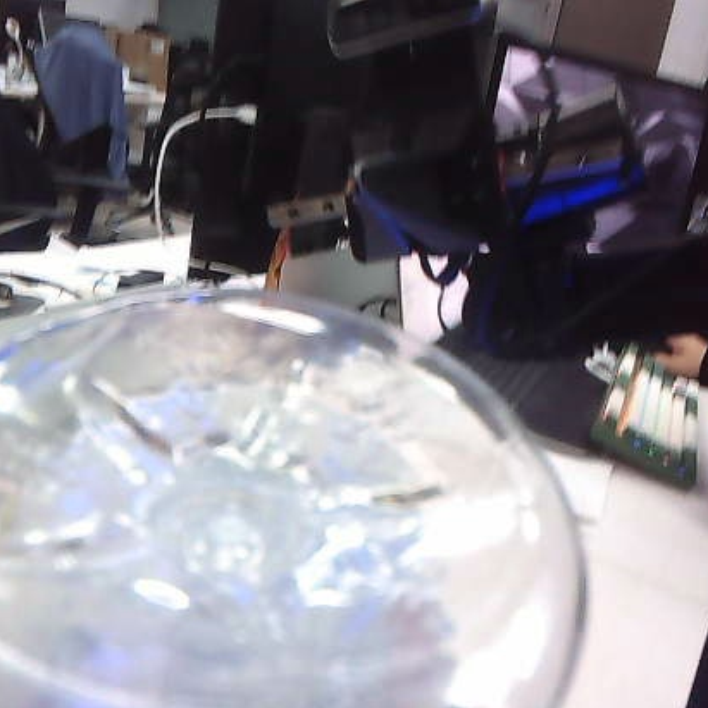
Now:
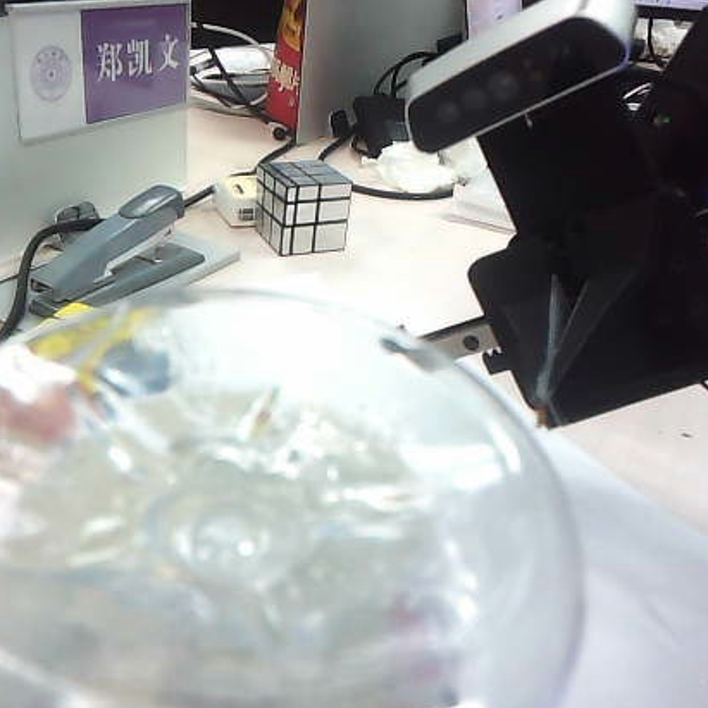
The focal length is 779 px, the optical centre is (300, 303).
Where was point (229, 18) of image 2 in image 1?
[232, 260]
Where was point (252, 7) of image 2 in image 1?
[250, 250]
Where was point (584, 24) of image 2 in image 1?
moved
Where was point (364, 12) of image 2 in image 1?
[332, 269]
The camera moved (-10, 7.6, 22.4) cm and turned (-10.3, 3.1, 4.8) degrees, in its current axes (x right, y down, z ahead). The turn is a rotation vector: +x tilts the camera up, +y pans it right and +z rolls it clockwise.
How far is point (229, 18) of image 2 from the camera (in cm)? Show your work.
In image 1: (232, 260)
Lens distortion: small
Corrected for the turn = (232, 260) rotated by (10.3, -3.1, -4.8) degrees = (177, 124)
Parallax in y = 124 − 18 = 106 px
Pixels from centre = 124 − 303 = -179 px
Depth = (focal length × move down − pixels from centre × move ahead) ÷ parallax = (779 × 7.6 − (-179) × 22.4) ÷ 106 = (5920.4 − (-4009.6)) ÷ 106 = 9930 ÷ 106 = 93.7 cm
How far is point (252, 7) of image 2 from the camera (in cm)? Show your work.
In image 1: (250, 250)
Lens distortion: small
Corrected for the turn = (250, 250) rotated by (10.3, -3.1, -4.8) degrees = (195, 112)
Parallax in y = 112 − 7 = 105 px
Pixels from centre = 112 − 303 = -191 px
Depth = (focal length × move down − pixels from centre × move ahead) ÷ parallax = (779 × 7.6 − (-191) × 22.4) ÷ 105 = (5920.4 − (-4278.4)) ÷ 105 = 10198.8 ÷ 105 = 97.1 cm
